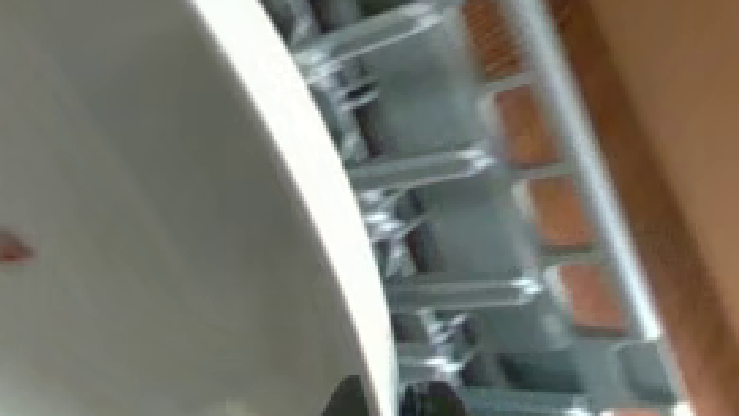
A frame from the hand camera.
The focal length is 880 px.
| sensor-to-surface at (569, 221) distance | 35.5cm |
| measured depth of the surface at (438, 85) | 35.8cm |
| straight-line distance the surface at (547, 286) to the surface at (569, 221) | 3.1cm |
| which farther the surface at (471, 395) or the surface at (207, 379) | the surface at (471, 395) |
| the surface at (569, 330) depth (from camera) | 37.7cm |
